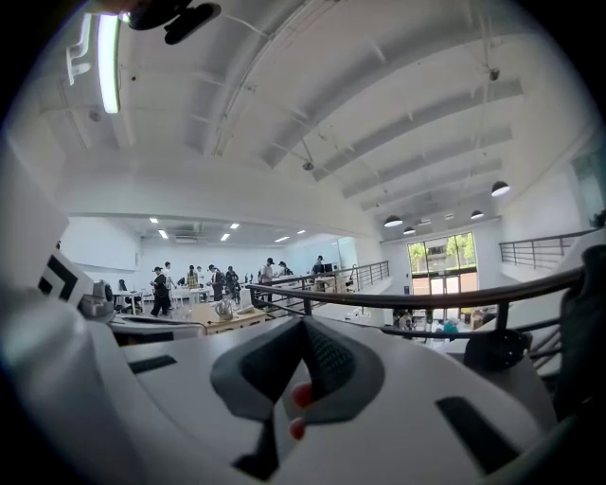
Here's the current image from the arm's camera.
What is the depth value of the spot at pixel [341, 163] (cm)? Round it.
248 cm.
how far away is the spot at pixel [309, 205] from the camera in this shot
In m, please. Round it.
Close to 2.89 m.
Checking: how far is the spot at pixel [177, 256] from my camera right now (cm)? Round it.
About 374 cm from the camera.
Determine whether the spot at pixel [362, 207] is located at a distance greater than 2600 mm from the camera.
yes
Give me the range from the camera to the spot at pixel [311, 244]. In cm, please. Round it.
Its depth is about 518 cm.
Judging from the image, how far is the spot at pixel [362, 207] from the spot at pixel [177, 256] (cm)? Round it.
About 618 cm.
